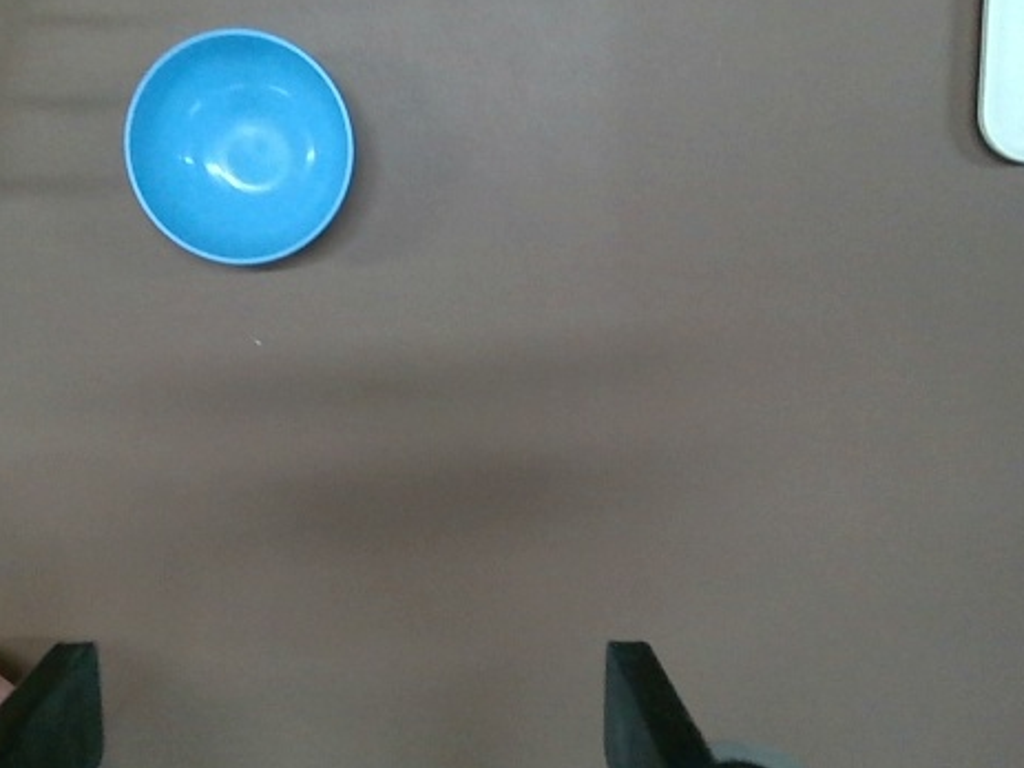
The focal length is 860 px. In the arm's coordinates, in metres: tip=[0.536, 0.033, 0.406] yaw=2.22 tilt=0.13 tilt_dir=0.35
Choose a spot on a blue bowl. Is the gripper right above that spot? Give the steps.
Blue bowl: at (237, 138)
Spot straight below the gripper: (417, 302)
Error right in the image ≈ -0.110 m
Error up in the image ≈ 0.107 m
Image right, in the arm's axes = (cos(yaw), sin(yaw)) = (cos(2.22), sin(2.22)) = (-0.605, 0.797)
Image up, in the arm's axes = (-sin(yaw), cos(yaw)) = (-0.797, -0.605)
Move = error right × image right + error up × image up = -0.110 × (-0.605, 0.797) + 0.107 × (-0.797, -0.605) = (-0.019, -0.152) m
Target = tip + move = (0.536, 0.033) + (-0.019, -0.152) = (0.517, -0.119) m
Length of the move = √((-0.019)² + (-0.152)²) = 0.153 m
Lined up (within 0.02 m)? 0.153 ≥ 0.02, so no
